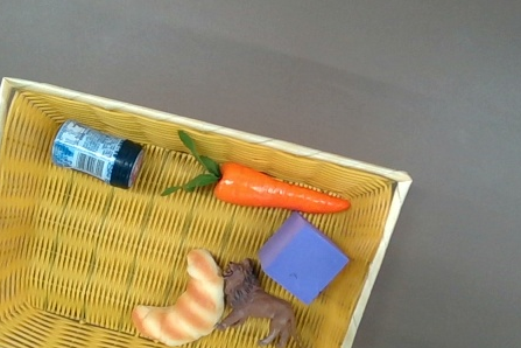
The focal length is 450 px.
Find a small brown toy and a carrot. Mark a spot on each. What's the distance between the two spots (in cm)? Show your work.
Small brown toy: at (247, 298), depth ~ 47.5 cm
Carrot: at (241, 185), depth ~ 44.8 cm
Gap in the image plane ~ 11.8 cm
Depth gap = 47.5 - 44.8 = 2.7 cm
Total distance = sqrt(gap in the image plane**2 + depth gap**2) = sqrt(11.8**2 + 2.7**2) = 12.1 cm
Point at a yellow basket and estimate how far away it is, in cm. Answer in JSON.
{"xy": [76, 249], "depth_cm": 49.8}
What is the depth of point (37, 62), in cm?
46.7
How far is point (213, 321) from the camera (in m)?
0.477
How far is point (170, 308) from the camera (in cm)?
48.6
